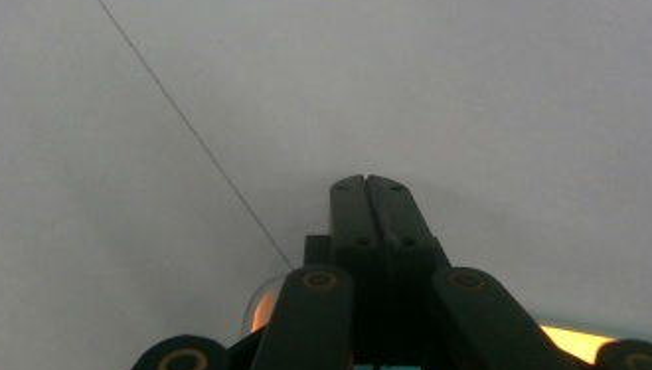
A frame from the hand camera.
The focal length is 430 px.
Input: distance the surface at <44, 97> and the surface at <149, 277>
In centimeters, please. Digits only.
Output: 6.5
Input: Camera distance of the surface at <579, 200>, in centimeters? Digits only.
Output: 10.7
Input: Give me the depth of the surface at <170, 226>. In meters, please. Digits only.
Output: 0.119
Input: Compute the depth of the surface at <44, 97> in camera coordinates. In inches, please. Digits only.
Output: 5.1
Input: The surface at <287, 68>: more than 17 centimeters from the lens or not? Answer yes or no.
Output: No.
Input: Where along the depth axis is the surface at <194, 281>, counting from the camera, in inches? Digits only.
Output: 4.6
